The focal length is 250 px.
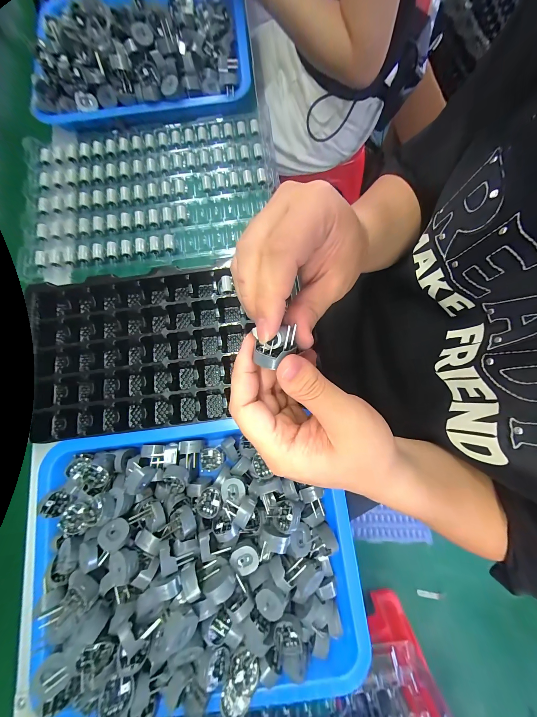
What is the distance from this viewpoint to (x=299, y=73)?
53.9 cm

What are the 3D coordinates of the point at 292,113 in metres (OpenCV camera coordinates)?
(0.054, -0.547, 0.551)

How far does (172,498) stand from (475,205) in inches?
15.50

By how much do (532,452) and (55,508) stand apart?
43.9 cm

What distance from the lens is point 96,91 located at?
1.160 ft

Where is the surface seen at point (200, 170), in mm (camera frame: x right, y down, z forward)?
(-99, -272, 359)

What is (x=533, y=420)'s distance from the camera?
178 mm

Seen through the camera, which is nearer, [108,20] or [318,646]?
[318,646]

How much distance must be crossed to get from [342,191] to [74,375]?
92.8cm

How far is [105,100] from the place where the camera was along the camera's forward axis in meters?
0.365

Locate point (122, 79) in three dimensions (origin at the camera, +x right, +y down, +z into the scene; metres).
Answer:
(-0.204, -0.390, 0.346)

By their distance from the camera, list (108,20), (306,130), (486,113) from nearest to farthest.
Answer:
(486,113) < (108,20) < (306,130)

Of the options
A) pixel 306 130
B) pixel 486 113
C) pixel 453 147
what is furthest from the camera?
pixel 306 130

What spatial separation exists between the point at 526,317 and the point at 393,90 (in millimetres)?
688

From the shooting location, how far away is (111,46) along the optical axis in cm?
33.0

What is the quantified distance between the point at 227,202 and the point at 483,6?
3.880 feet

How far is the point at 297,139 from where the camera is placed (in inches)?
22.61

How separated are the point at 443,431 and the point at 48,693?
416mm

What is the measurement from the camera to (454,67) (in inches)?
29.81

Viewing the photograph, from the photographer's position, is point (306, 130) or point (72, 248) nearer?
point (72, 248)

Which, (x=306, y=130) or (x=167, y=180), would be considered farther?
(x=306, y=130)

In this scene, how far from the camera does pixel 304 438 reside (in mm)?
151

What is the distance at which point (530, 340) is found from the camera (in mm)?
184
